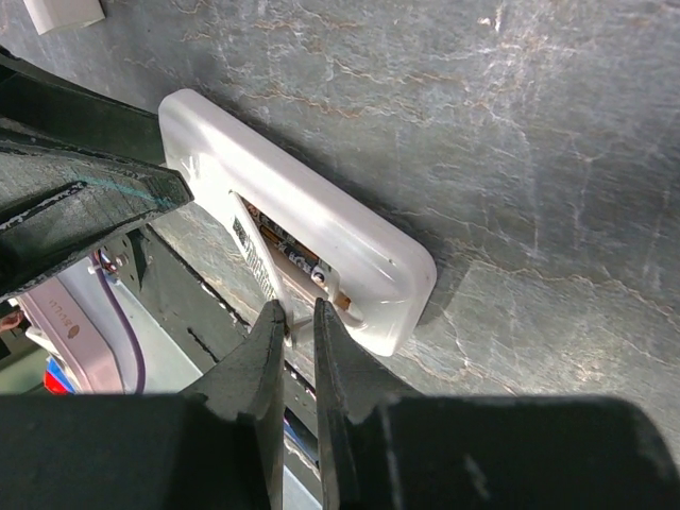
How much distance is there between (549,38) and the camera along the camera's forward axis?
3.78 inches

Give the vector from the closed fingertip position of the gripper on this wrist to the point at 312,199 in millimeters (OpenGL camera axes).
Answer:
(4, 35, 3)

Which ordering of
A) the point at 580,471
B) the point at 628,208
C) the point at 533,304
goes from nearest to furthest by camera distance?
the point at 580,471 → the point at 628,208 → the point at 533,304

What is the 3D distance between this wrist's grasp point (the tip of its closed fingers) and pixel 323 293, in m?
0.013

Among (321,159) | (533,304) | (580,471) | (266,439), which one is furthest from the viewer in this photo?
(321,159)

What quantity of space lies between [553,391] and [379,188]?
80 mm

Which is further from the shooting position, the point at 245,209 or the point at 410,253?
the point at 245,209

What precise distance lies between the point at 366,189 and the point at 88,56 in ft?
0.640

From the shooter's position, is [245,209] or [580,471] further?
[245,209]

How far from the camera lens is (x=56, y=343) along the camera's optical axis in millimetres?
610

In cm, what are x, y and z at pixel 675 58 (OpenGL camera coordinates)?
(5.9, 3.5, -8.5)

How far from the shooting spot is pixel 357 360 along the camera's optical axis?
93 mm

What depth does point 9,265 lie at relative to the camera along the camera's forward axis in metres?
0.163

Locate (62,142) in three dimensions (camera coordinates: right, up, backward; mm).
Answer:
(-95, 38, -150)

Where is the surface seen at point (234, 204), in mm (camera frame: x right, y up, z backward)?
(-38, 18, -164)

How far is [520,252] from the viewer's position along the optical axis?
124mm

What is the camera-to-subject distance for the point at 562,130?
0.338 ft

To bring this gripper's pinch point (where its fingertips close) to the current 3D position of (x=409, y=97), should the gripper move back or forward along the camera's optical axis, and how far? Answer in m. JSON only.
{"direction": "back", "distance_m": 0.025}

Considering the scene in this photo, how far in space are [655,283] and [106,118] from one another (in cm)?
20.2

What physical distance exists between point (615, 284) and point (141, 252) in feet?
0.996

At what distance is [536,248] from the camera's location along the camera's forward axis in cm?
12.1

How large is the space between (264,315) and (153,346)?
0.368 m

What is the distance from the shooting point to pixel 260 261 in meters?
0.160

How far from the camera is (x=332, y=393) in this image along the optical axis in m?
0.076

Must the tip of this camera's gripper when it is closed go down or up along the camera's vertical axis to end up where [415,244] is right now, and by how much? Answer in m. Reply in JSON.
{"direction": "up", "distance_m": 0.021}

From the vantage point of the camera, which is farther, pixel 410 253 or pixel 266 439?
pixel 410 253
